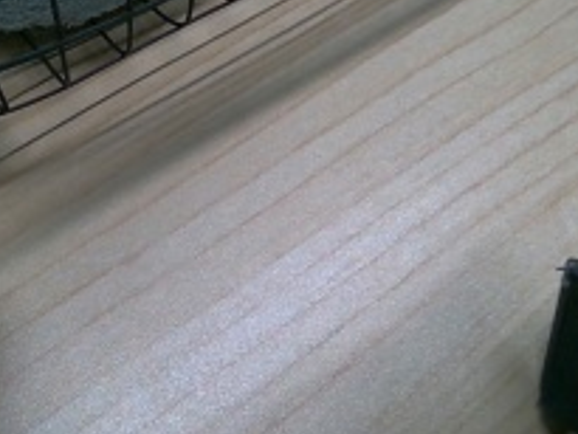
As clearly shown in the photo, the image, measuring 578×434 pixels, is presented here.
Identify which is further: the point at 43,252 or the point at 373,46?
the point at 373,46

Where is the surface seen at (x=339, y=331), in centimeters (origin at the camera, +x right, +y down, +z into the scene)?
(0.8, 1.9, 10.6)

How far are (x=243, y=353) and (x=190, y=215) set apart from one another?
0.091ft

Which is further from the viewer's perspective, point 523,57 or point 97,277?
point 523,57

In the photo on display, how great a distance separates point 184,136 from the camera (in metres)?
0.121

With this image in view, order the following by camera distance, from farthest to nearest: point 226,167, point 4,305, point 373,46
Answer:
point 373,46 → point 226,167 → point 4,305

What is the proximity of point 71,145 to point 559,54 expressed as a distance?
106mm

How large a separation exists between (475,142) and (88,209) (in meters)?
0.077

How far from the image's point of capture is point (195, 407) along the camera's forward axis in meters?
0.096

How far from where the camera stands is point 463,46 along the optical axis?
0.469ft

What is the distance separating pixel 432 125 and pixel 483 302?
0.038 m

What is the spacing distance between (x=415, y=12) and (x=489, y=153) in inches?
1.54

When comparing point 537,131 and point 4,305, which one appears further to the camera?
point 537,131

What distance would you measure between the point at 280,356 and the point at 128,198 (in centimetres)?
4.1

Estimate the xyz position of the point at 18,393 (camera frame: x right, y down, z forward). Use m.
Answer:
(-0.044, 0.029, 0.092)

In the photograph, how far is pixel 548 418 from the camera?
105 mm

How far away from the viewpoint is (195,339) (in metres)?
0.101

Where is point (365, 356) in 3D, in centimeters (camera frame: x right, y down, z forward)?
(1.2, 2.3, 10.5)

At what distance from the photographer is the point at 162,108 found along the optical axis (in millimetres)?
124

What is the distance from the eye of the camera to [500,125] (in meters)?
0.133

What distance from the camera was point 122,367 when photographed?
97mm

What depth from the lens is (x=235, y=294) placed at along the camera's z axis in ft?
0.350

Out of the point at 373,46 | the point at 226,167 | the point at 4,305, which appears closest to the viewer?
the point at 4,305
